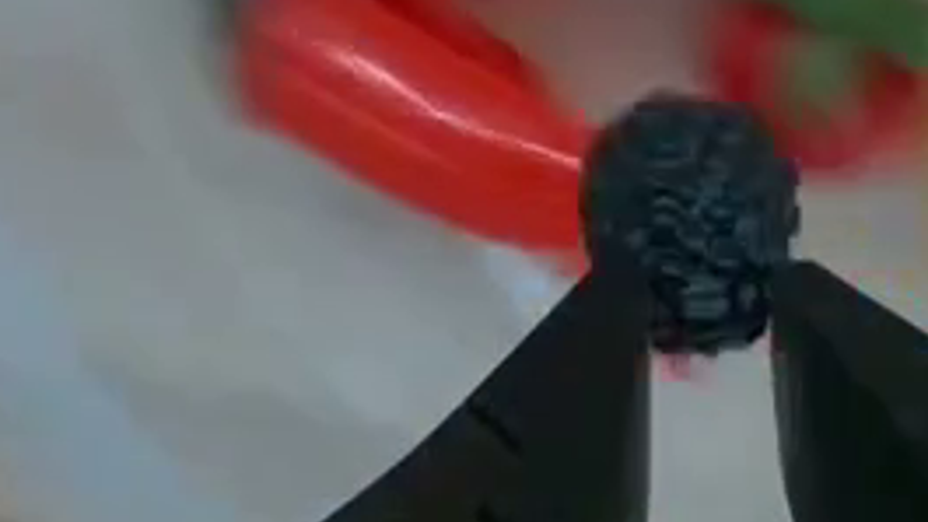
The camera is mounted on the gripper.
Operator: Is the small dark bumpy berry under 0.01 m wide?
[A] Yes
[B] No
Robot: B
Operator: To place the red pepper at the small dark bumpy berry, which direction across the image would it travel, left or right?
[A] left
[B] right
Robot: B
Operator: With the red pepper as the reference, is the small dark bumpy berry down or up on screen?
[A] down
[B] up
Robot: A
